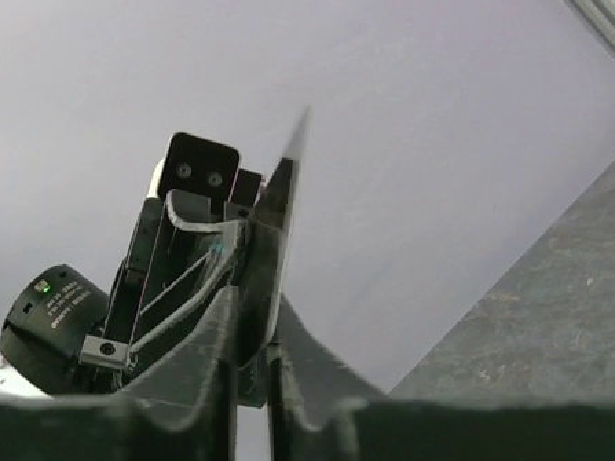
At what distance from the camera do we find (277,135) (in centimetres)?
75.4

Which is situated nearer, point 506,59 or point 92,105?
point 92,105

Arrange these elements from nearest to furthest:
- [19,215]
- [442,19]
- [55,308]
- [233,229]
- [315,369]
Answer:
[315,369] → [233,229] → [55,308] → [19,215] → [442,19]

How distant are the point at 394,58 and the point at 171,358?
74.4 centimetres

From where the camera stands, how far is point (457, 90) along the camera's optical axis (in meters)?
0.792

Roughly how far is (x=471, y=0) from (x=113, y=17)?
0.497 meters

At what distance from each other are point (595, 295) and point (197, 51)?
561 mm

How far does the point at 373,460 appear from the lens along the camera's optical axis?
32 millimetres

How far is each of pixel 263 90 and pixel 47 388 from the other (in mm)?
553

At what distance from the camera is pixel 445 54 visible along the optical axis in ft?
2.575

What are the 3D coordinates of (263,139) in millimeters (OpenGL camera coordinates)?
(-62, 126, -751)

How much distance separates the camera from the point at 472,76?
0.794m

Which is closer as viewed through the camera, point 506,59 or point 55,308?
point 55,308

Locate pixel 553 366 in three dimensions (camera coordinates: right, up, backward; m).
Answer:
(0.236, -0.132, -0.539)

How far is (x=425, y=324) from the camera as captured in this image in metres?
0.810

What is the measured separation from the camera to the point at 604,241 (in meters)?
0.634

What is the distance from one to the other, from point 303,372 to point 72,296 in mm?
239

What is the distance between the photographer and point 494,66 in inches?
31.39

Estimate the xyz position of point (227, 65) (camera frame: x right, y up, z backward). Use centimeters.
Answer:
(-11.0, 22.6, -73.5)

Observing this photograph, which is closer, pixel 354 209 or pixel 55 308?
pixel 55 308

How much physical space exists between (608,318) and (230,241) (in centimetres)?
48.9

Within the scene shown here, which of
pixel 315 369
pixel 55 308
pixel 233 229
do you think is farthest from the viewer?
pixel 55 308

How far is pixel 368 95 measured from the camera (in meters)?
0.773
